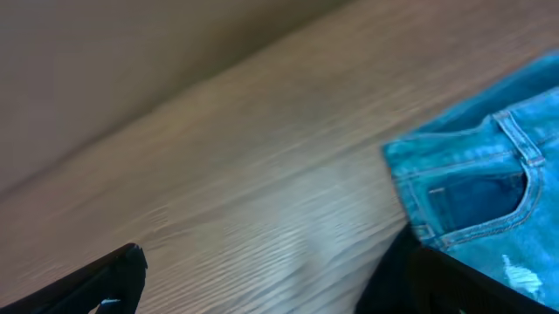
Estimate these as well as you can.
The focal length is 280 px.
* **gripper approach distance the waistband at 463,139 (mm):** 180
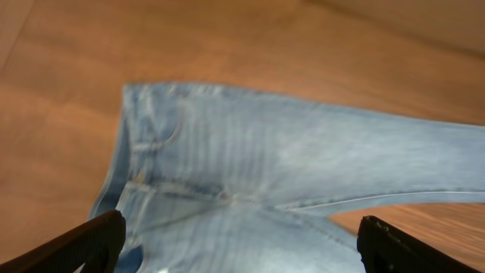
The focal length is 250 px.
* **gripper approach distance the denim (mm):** 335
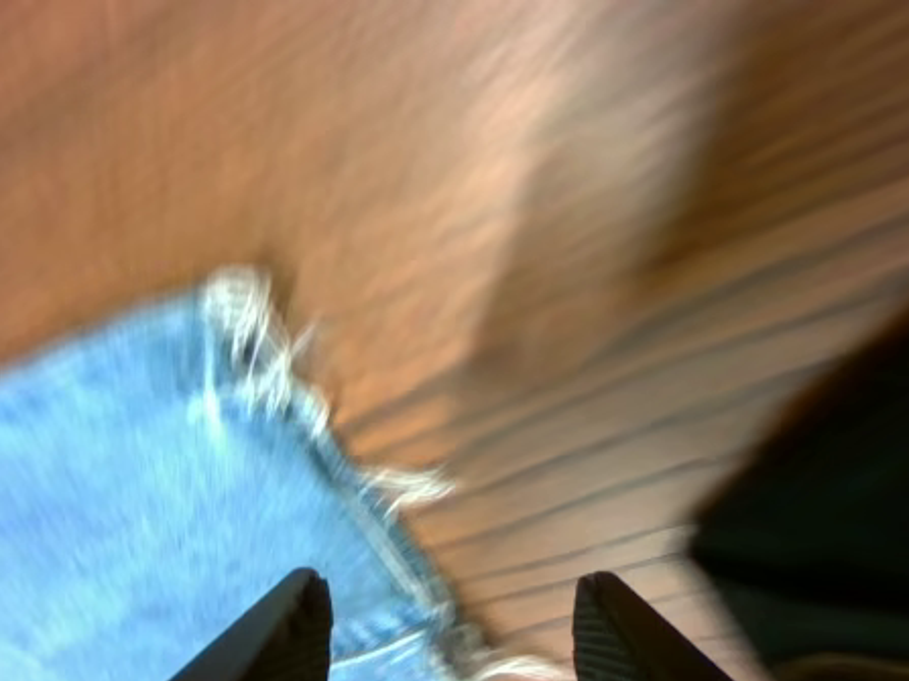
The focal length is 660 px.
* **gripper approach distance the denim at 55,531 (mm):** 97
